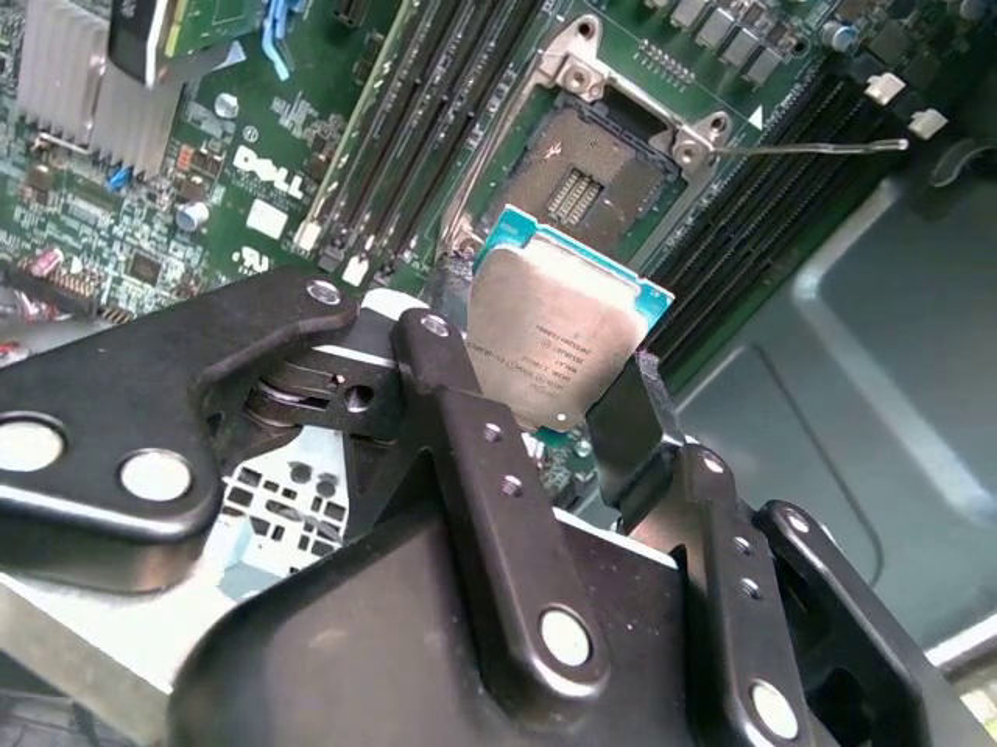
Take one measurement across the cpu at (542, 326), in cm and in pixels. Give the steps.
Physical size ≈ 4.2 cm
Opposite edges: (471, 286), (620, 371)
Apparent size = √((620 − 471)² + (371 − 286)²) = 172 px
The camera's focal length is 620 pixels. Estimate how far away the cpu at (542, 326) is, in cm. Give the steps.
Depth = focal length × physical size / apparent size = 620 × 4.2 / 172 = 15.1 cm
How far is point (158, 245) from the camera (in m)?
0.24
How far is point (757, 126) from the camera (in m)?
0.21
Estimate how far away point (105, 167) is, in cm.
22.4
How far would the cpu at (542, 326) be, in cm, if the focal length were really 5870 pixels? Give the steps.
Depth = focal length × physical size / apparent size = 5870 × 4.2 / 172 = 143.3 cm
